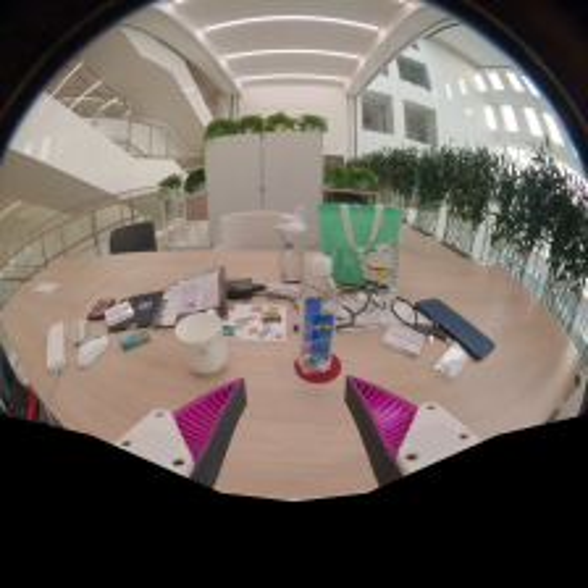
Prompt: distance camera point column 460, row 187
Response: In this image, the depth of point column 460, row 187 is roughly 84.7in.

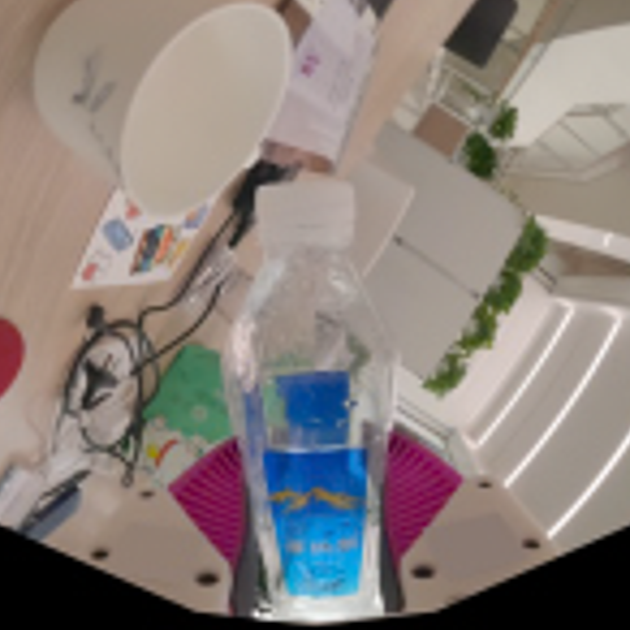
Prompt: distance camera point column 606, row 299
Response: In this image, the depth of point column 606, row 299 is roughly 201.3in.

